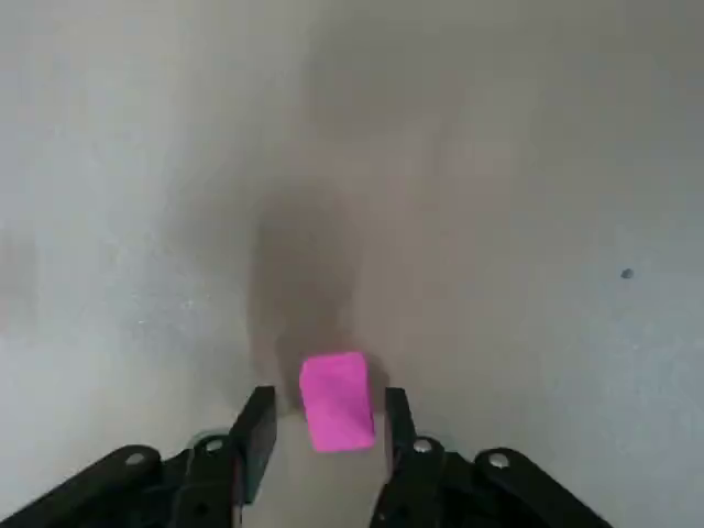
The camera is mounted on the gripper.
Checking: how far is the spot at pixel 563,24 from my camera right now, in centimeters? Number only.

12.5

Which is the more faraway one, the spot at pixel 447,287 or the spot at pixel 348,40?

spot at pixel 447,287

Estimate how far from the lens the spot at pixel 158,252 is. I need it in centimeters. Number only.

14.9

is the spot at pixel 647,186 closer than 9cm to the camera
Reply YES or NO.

NO

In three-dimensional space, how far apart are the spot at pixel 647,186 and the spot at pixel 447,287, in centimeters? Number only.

7.2

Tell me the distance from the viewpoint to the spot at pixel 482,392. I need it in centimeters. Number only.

15.9

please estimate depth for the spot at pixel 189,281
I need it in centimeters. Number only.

15.1

